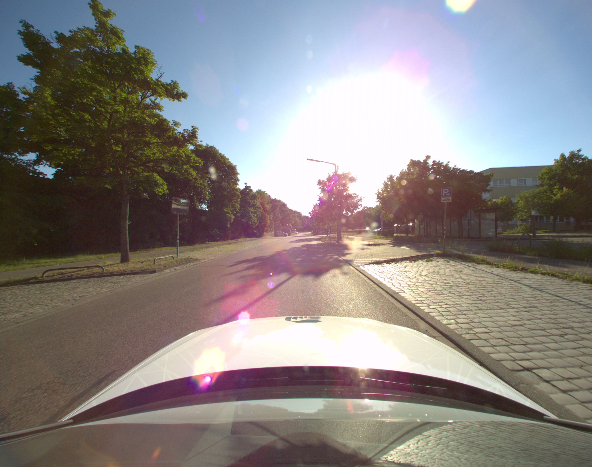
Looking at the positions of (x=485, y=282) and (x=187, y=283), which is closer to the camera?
(x=485, y=282)

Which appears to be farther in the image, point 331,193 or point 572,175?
point 572,175

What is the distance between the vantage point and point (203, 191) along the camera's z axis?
23.2 metres

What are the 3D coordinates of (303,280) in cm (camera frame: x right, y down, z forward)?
(9, 147, 687)

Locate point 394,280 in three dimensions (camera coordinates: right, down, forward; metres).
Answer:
(2.73, 1.38, 6.43)

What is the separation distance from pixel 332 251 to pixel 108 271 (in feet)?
40.6

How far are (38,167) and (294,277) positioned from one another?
16021 mm

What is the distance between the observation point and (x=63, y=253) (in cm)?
1496

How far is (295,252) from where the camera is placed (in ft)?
51.1

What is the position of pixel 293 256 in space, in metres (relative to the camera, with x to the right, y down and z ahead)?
(-0.41, 1.42, 12.98)

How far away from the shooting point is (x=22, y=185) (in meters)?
13.5

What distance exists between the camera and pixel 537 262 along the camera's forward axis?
7.56 m

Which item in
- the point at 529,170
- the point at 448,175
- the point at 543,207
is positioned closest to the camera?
the point at 448,175

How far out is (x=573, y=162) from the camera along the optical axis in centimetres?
3822

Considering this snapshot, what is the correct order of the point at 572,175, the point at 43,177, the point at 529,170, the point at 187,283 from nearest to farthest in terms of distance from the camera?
the point at 187,283 < the point at 43,177 < the point at 572,175 < the point at 529,170

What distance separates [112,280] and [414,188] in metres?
28.1

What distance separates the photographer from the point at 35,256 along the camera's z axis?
13.4 metres

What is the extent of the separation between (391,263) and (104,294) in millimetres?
9766

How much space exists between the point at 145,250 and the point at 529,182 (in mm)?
85067

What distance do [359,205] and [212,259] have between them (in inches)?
904

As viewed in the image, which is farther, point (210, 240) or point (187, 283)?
point (210, 240)

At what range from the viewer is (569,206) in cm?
3383

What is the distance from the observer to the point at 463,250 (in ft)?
39.6
